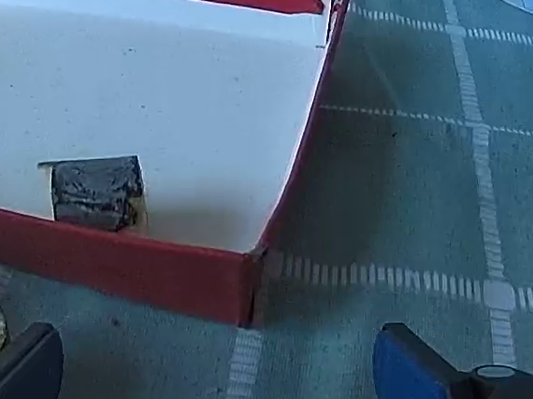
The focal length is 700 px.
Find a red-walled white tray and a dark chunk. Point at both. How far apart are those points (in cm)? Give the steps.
Red-walled white tray: at (30, 59), depth ≈ 34.3 cm
Dark chunk: at (97, 193), depth ≈ 22.5 cm
Gap across the image ≈ 8.4 cm
Depth gap = 34.3 − 22.5 = 11.8 cm
Total distance = √(gap across the image² + depth gap²) = √(8.4² + 11.8²) = 14.5 cm
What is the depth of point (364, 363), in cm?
21.5
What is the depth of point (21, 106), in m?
0.314
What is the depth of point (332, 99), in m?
0.332
